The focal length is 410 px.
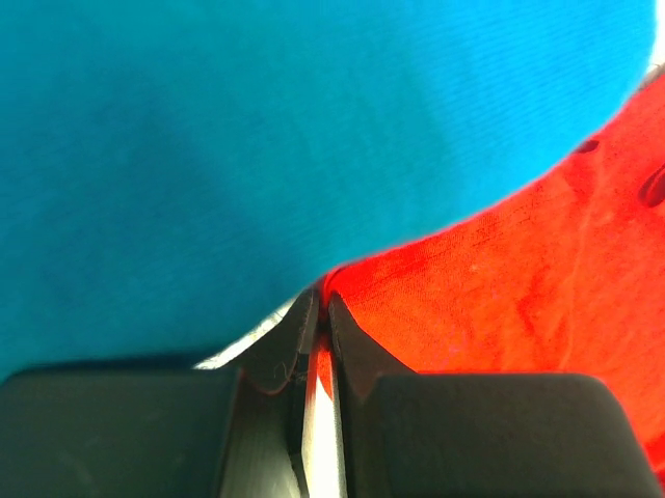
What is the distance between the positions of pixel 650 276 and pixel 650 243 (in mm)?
25

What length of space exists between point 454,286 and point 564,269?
0.06 metres

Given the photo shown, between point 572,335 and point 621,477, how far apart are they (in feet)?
0.72

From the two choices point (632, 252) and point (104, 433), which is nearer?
point (104, 433)

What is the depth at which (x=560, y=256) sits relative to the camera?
0.18 meters

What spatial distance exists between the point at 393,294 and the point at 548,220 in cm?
6.9

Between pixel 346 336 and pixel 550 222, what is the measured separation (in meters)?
0.11

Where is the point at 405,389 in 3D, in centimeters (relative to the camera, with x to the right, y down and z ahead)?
(0.8, 1.3, 3.8)

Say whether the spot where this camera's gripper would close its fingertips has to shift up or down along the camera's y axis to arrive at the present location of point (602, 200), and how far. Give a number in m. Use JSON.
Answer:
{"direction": "up", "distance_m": 0.039}

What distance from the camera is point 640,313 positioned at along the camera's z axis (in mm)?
218

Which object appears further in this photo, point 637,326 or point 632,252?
point 637,326

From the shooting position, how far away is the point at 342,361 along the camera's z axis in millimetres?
85

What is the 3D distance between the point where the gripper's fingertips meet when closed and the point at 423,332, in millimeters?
57

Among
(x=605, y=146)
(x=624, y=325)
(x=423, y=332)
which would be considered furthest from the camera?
(x=624, y=325)

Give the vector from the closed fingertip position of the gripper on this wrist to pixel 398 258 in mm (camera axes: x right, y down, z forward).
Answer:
(29, -16, 4)

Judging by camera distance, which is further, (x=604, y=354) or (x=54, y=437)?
(x=604, y=354)

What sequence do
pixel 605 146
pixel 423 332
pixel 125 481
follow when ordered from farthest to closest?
pixel 423 332 → pixel 605 146 → pixel 125 481

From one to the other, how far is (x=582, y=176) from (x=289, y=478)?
0.482ft

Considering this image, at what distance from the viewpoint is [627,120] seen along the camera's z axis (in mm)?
142

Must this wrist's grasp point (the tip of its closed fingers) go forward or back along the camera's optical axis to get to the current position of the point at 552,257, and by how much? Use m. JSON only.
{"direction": "forward", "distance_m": 0.027}

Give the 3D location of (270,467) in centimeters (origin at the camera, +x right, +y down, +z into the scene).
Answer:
(-0.8, 3.3, 6.3)

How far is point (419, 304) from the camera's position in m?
0.17

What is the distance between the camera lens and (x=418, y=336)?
0.18 meters

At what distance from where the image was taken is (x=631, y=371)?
254 mm

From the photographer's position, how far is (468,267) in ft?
0.54

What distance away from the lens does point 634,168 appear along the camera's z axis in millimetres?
156

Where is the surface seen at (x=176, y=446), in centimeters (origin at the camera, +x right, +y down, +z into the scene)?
(-1.2, 1.5, 3.2)
